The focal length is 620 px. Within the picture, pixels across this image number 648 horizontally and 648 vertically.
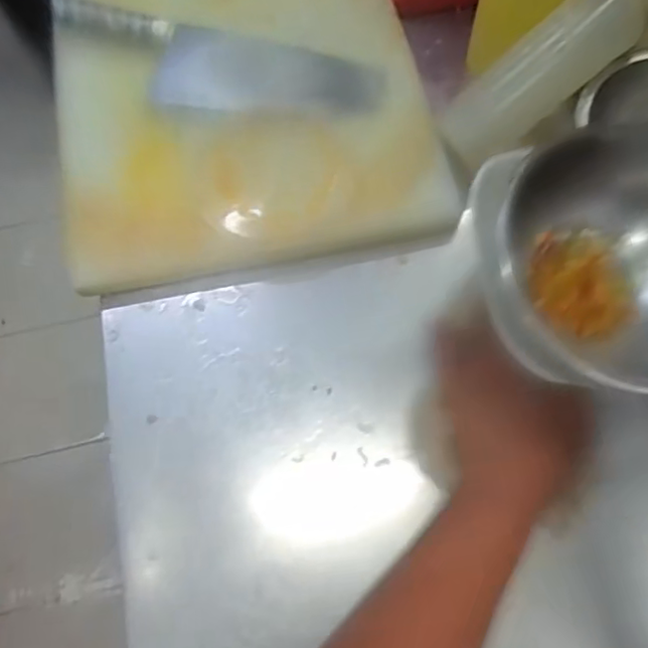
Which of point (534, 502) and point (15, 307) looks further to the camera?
point (15, 307)

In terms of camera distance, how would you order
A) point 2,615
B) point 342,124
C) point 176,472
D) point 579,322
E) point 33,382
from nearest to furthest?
point 579,322 < point 176,472 < point 342,124 < point 2,615 < point 33,382

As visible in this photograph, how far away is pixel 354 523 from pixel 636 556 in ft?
0.671

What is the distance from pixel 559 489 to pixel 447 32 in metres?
0.443

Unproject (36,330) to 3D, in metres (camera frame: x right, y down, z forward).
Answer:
(-0.677, 0.015, 1.448)

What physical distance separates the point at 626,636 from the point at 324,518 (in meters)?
0.221

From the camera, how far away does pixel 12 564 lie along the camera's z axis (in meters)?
1.297

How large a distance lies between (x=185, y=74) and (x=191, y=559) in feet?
1.367

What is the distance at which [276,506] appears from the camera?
463 millimetres

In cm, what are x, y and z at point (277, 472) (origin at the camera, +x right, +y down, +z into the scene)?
(-3.6, 11.3, 47.2)

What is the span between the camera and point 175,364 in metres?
0.508

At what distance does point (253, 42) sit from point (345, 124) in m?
0.123

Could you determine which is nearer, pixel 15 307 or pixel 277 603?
pixel 277 603

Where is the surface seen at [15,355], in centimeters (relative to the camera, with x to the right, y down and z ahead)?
(-70.9, 7.3, 141.4)

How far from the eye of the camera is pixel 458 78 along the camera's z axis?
0.601m

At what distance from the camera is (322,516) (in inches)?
18.13

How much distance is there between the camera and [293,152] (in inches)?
21.64

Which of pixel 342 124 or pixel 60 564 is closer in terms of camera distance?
pixel 342 124

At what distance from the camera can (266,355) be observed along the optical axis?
51.0 centimetres

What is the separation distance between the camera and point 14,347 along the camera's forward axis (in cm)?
141.6

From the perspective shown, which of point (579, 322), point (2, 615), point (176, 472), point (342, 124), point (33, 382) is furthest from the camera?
point (33, 382)

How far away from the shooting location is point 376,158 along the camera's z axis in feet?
1.793

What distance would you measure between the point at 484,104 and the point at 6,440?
4.182 ft
